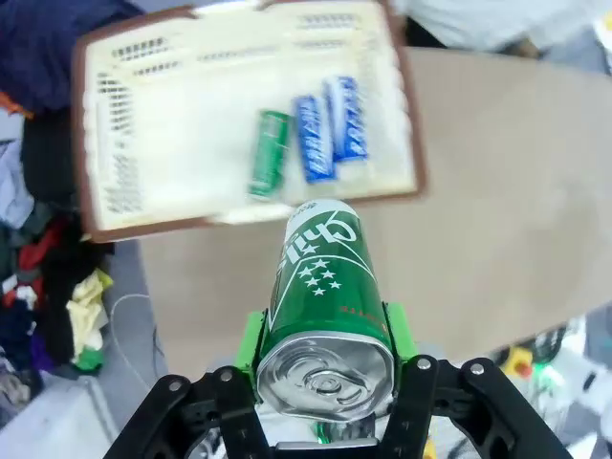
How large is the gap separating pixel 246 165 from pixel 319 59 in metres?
0.216

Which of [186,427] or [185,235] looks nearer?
[186,427]

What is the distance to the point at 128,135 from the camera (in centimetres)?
45.8

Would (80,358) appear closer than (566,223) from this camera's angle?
No

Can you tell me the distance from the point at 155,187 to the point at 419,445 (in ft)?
1.786

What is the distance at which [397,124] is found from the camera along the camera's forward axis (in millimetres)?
370

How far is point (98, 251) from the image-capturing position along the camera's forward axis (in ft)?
4.542

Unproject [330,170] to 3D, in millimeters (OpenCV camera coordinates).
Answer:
(33, -95, 506)

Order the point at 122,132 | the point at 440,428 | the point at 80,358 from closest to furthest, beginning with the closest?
the point at 122,132 → the point at 440,428 → the point at 80,358

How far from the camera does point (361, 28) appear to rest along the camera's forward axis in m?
0.413

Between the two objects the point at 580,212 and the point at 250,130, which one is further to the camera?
the point at 580,212

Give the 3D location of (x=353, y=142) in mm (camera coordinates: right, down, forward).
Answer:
(68, -140, 503)

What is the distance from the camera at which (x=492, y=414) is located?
0.277ft

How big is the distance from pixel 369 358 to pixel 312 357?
19 mm

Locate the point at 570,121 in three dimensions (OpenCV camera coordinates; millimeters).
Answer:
(594, -257, 594)

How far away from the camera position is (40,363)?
1151mm

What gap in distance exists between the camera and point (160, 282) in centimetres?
54.7

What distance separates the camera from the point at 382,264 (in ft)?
1.912

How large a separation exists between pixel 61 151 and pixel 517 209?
139.0cm

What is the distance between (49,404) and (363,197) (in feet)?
6.018

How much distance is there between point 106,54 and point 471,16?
654mm

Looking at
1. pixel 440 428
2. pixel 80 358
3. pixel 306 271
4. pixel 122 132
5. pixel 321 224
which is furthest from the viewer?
pixel 80 358

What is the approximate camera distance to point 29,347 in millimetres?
1122
